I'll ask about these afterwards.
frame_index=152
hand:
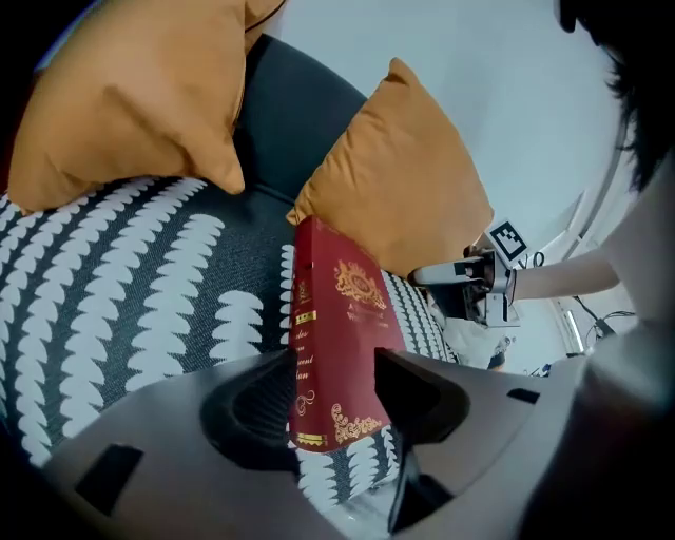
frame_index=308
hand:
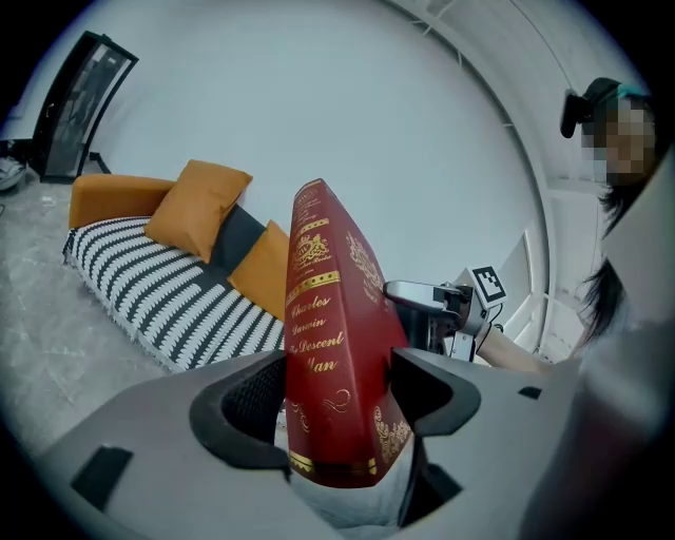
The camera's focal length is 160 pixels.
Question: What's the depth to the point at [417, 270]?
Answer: Approximately 1.058 m

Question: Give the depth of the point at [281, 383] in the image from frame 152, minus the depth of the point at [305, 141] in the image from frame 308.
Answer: -0.645 m

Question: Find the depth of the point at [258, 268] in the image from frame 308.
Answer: Approximately 0.703 m

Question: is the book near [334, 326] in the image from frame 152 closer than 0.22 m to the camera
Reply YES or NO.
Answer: YES

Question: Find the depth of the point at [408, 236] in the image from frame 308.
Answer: Approximately 0.965 m

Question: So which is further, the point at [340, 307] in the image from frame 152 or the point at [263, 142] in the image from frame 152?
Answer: The point at [263, 142] in the image from frame 152

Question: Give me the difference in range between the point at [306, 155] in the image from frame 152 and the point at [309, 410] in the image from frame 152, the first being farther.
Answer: Approximately 0.184 m

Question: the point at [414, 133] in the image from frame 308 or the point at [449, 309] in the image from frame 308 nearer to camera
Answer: The point at [449, 309] in the image from frame 308

